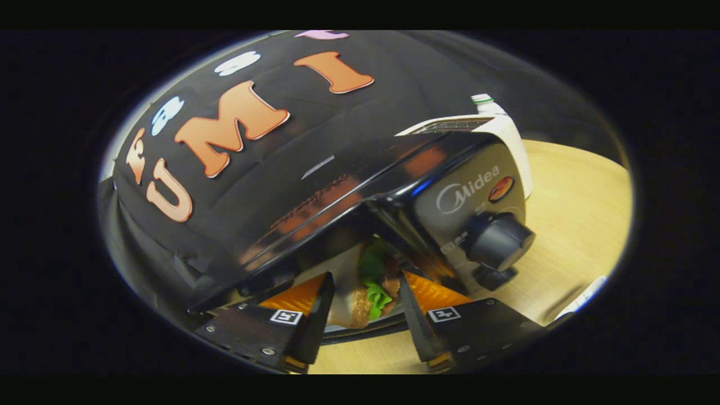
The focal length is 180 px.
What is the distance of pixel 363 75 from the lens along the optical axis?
1.324 ft

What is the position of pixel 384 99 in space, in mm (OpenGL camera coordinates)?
(61, 382, -458)

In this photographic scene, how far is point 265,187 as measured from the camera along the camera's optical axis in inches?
20.27

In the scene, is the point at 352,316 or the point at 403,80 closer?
the point at 352,316

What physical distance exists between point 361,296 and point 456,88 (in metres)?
0.75

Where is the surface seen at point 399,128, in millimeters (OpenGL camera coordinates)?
(108, 289, -513)

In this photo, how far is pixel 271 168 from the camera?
1.611ft

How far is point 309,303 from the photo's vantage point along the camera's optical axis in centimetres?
8.8

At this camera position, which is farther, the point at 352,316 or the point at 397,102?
the point at 397,102

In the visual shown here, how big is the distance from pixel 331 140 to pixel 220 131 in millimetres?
364

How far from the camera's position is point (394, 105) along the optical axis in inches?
18.67

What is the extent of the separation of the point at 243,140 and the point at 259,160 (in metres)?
0.09

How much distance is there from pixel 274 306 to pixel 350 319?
0.234ft

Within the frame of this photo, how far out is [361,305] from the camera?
125 mm

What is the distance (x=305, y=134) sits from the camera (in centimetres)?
46.7

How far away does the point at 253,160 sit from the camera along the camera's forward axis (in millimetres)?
464

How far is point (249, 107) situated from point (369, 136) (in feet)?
1.26

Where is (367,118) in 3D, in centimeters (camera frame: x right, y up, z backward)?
(1.0, 30.8, -48.3)

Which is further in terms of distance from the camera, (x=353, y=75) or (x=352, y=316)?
(x=353, y=75)

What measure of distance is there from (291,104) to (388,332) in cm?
60.2

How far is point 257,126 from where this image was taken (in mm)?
414
